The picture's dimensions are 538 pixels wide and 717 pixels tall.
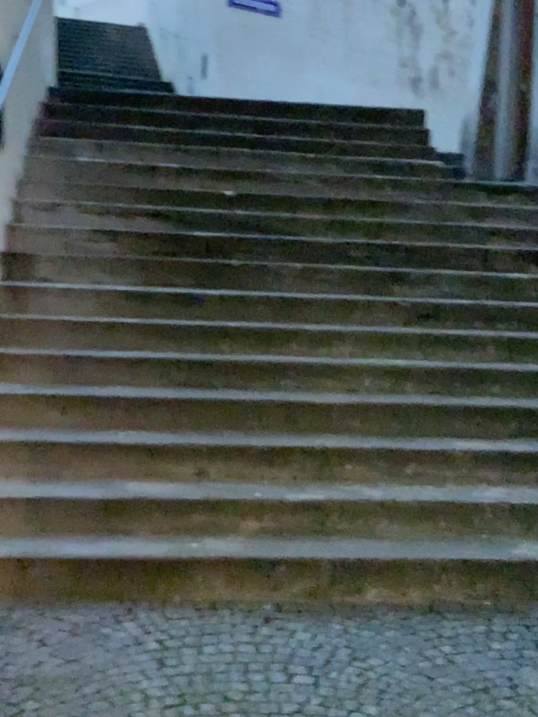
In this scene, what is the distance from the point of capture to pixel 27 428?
431 centimetres

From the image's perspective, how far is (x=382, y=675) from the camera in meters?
3.05

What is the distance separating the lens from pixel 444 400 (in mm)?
4729

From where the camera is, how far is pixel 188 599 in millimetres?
3650

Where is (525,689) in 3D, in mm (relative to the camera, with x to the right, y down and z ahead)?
(766, 992, 2964)

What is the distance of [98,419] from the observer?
4438mm

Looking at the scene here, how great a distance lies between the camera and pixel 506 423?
4579 mm

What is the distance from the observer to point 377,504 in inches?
161

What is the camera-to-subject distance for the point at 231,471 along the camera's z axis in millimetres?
4191

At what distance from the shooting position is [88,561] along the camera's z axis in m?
3.79

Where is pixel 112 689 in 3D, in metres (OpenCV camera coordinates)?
(-0.44, 0.94, 2.86)
